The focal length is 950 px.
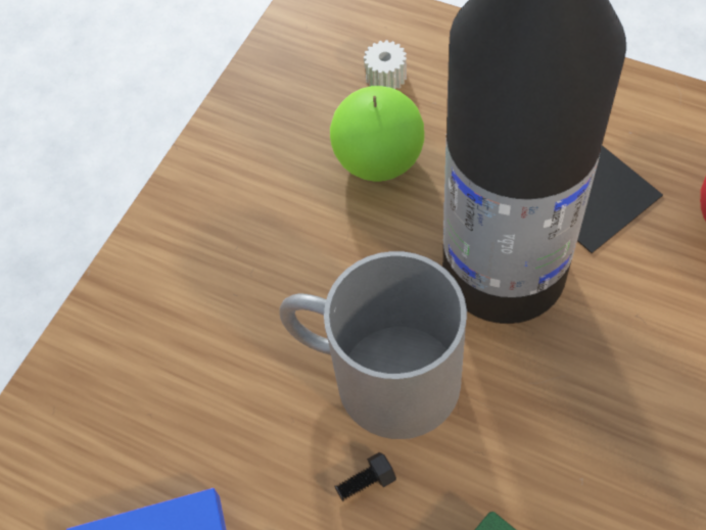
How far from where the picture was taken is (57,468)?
0.628m

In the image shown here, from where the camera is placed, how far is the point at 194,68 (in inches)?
62.92

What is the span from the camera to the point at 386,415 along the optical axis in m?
0.585

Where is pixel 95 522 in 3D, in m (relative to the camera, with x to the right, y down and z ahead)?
(-0.158, 0.158, 0.588)

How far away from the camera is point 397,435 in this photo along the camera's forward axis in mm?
615

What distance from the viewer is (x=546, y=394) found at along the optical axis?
2.065 ft

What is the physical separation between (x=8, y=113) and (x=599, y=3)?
1.329 metres

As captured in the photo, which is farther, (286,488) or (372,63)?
(372,63)

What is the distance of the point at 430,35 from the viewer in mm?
792

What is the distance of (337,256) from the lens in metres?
0.693

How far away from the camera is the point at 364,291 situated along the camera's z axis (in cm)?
60.1

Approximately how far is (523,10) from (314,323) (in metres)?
0.300

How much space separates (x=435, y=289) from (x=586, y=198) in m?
0.106

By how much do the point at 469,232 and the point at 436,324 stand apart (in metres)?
0.082

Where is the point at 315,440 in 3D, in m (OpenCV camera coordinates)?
(-0.025, 0.115, 0.625)
